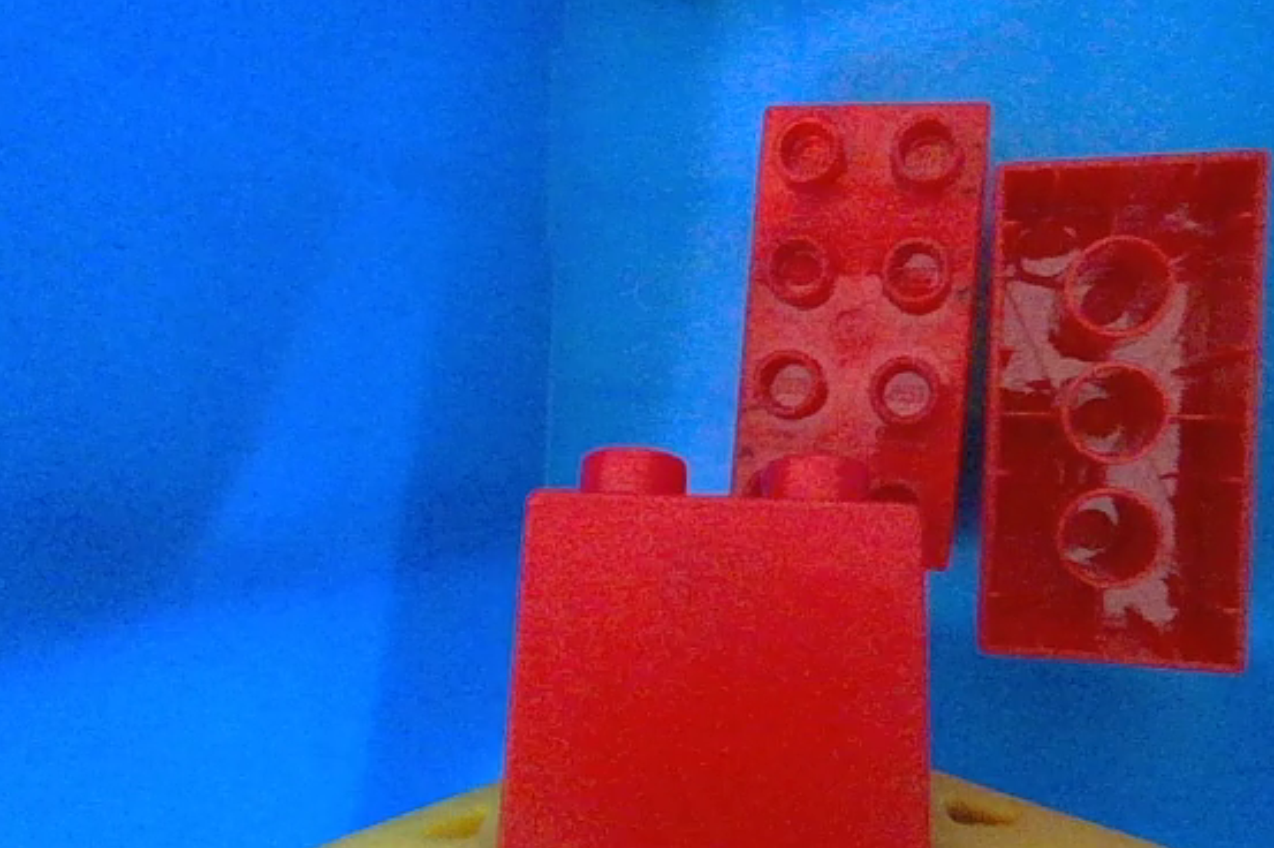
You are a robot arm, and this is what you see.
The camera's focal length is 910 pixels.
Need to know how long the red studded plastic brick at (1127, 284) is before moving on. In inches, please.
2.5 inches
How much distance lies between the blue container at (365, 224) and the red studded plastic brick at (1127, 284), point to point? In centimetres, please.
9.7 centimetres
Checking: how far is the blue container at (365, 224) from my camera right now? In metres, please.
0.111 metres
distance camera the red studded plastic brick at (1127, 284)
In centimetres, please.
11.7 centimetres
